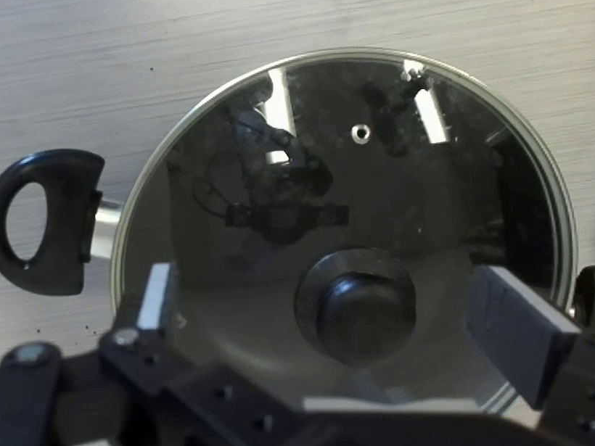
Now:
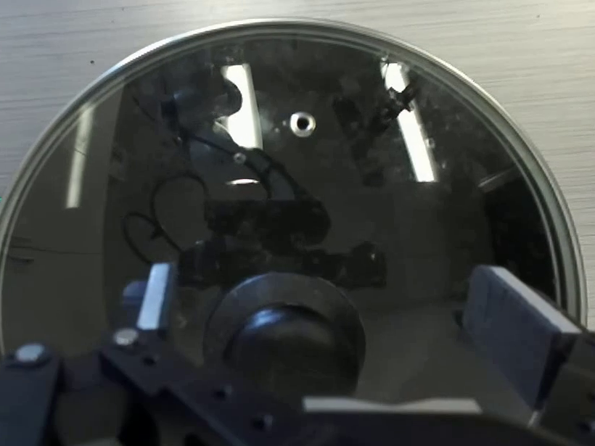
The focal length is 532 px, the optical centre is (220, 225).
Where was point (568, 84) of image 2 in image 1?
[558, 56]
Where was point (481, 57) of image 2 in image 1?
[485, 39]
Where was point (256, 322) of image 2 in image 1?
[341, 289]
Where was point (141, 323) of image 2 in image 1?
on the gripper
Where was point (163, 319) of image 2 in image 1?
on the gripper
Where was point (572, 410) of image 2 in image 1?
on the gripper
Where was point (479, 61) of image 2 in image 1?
[483, 42]
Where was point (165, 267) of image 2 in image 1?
on the gripper
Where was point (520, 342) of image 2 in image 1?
on the gripper
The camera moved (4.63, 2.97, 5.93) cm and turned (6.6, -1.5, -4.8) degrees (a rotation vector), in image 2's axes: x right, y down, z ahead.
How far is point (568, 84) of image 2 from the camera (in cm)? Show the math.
Match in image 1: (558, 56)
Lens distortion: small
Corrected for the turn = (558, 56) rotated by (-6.6, 1.5, 4.8) degrees = (579, 148)
Parallax in y = 148 − 84 = 64 px
Pixels from centre = 148 − 225 = -77 px
Depth = (focal length × move down − pixels from centre × move ahead) ÷ parallax = (532 × 2.97 − (-77) × 5.93) ÷ 64 = (1580.04 − (-456.61)) ÷ 64 = 2036.65 ÷ 64 = 31.8 cm
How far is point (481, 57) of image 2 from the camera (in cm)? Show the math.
Match in image 1: (485, 39)
Lens distortion: small
Corrected for the turn = (485, 39) rotated by (-6.6, 1.5, 4.8) degrees = (506, 126)
Parallax in y = 126 − 57 = 69 px
Pixels from centre = 126 − 225 = -99 px
Depth = (focal length × move down − pixels from centre × move ahead) ÷ parallax = (532 × 2.97 − (-99) × 5.93) ÷ 69 = (1580.04 − (-587.07)) ÷ 69 = 2167.11 ÷ 69 = 31.4 cm
